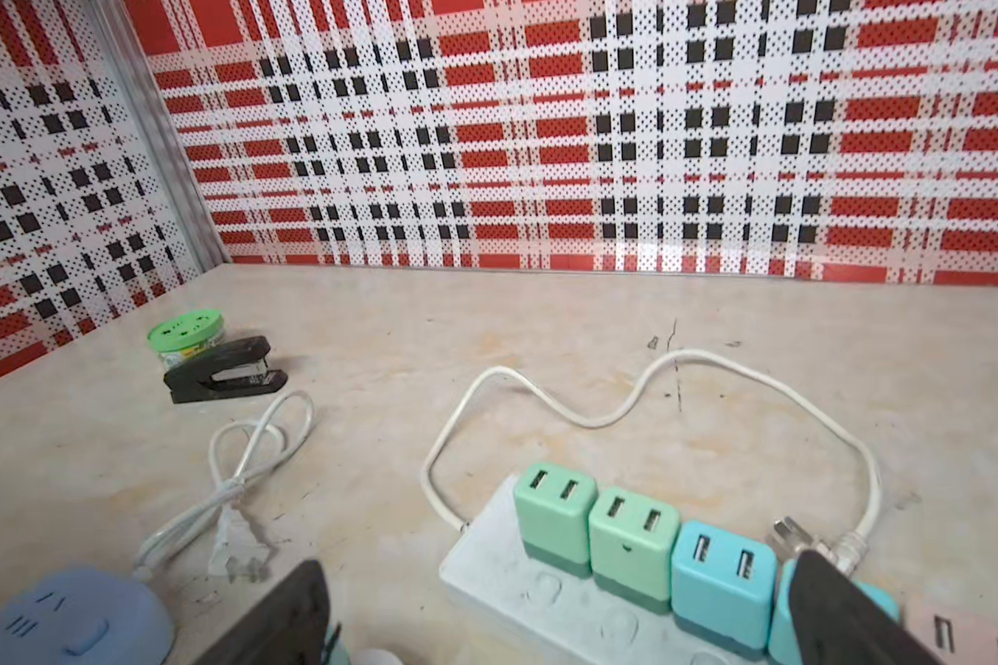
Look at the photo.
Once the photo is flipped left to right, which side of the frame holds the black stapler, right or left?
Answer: right
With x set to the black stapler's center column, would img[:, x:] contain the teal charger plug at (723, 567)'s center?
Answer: yes
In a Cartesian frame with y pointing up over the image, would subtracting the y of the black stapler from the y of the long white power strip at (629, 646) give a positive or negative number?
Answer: negative
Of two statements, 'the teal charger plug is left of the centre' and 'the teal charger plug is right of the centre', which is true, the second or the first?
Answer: the second
